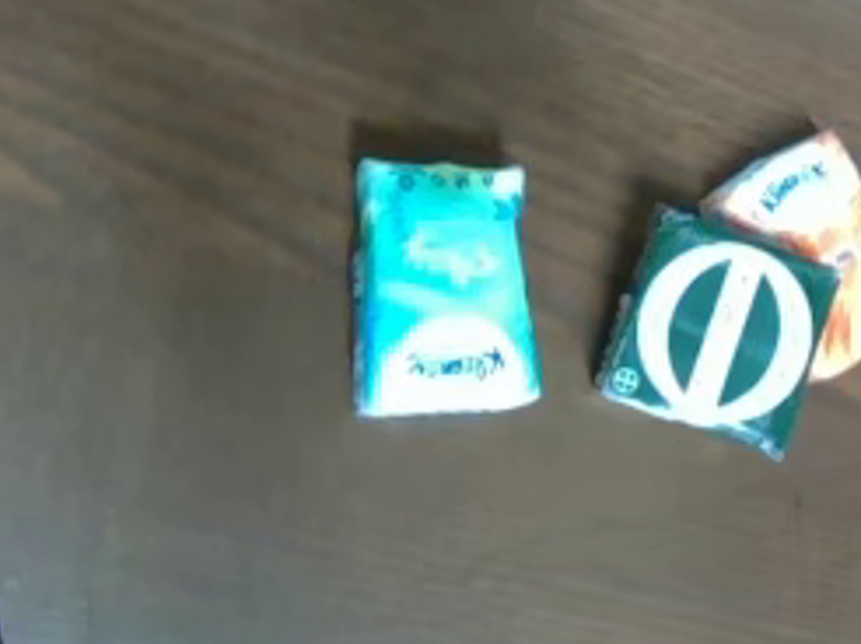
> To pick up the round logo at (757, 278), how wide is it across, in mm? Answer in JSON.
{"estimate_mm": 55}
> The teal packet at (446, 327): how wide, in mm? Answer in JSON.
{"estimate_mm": 48}
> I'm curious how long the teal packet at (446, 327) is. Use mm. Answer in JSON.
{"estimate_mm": 72}
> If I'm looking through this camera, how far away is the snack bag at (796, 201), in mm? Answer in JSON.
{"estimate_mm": 389}
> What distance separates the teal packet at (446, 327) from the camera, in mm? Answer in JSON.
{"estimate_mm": 330}
